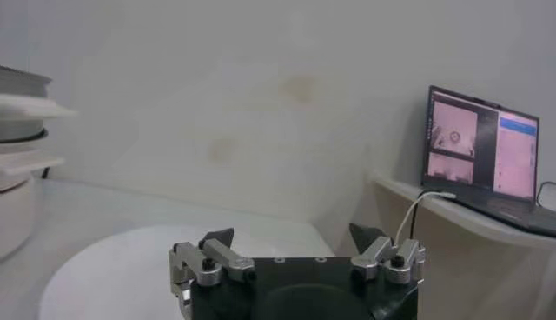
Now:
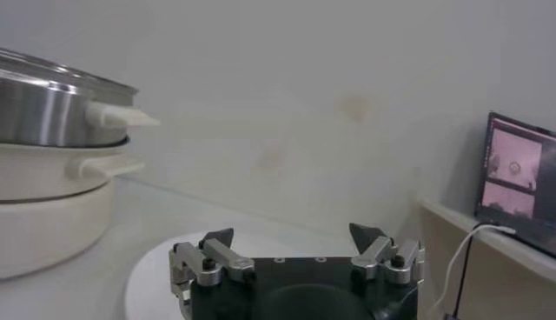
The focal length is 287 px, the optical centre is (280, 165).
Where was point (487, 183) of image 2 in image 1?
[431, 154]
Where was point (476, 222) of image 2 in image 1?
[421, 190]
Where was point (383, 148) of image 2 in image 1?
[332, 127]
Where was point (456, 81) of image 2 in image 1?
[397, 57]
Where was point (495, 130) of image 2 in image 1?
[436, 103]
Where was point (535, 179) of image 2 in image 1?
[473, 147]
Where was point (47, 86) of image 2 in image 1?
out of view
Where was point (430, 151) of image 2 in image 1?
[378, 128]
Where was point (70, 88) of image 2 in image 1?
out of view
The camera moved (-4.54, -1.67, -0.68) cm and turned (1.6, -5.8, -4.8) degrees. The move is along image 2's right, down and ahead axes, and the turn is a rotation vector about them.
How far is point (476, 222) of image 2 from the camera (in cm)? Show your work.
Match in image 1: (421, 190)
Lens distortion: small
Without the rotation = (421, 190) rotated by (-1.6, 5.8, 4.8) degrees = (456, 213)
Disparity in x = 456 - 476 = -20 px
Pixels from centre = 456 - 280 = 176 px
Depth = (focal length * move right - pixels from centre * move ahead) / disparity = (287 * (-4.54) - 176 * (-0.68)) / (-20) = (-1302.98 - (-119.68)) / (-20) = -1183.3 / (-20) = 59.2 cm
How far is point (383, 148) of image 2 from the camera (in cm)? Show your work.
Match in image 1: (332, 127)
Lens distortion: small
Without the rotation = (332, 127) rotated by (-1.6, 5.8, 4.8) degrees = (365, 140)
Disparity in x = 365 - 383 = -18 px
Pixels from centre = 365 - 280 = 85 px
Depth = (focal length * move right - pixels from centre * move ahead) / disparity = (287 * (-4.54) - 85 * (-0.68)) / (-18) = (-1302.98 - (-57.8)) / (-18) = -1245.18 / (-18) = 69.2 cm
